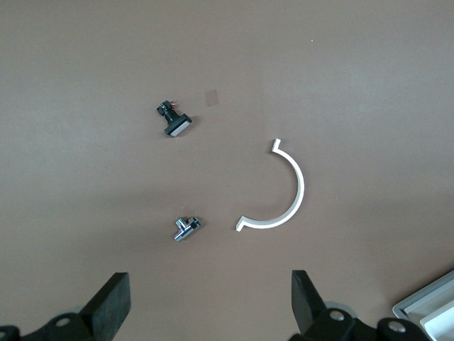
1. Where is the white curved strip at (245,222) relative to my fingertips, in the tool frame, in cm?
Right: 4.1 centimeters; down: 6.7 centimeters; forward: 37.7 centimeters
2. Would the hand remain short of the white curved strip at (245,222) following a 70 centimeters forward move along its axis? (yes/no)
No
